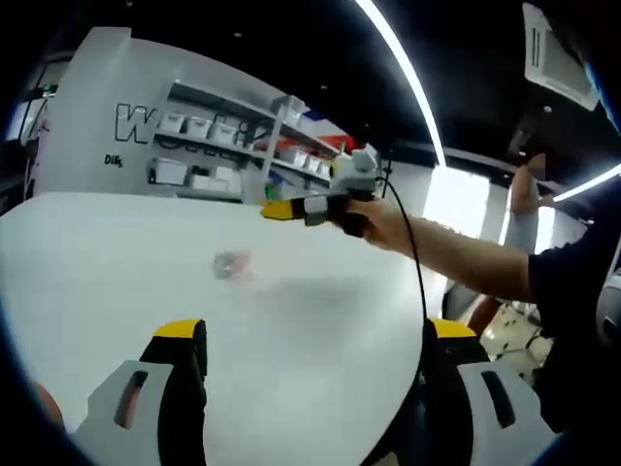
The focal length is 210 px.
[request] Which of pixel <181, 175> and pixel <443, 183> is at the front, depth-wise?
[reply] Pixel <181, 175> sits closer.
[request] What's the depth of pixel <249, 287> in this frame?
[reply] 31 centimetres from the camera.
[request] Not the pixel distance, the real one: how far is pixel <235, 131> from pixel <249, 287>?
[reply] 231 centimetres or so.
[request] Distance to pixel <230, 107> exceeds distance to pixel <358, 164> by how much?
[reply] 167 centimetres more distance.
[request] Work out how far pixel <235, 131> is from the camera's viewpoint.
[reply] Approximately 205 centimetres.
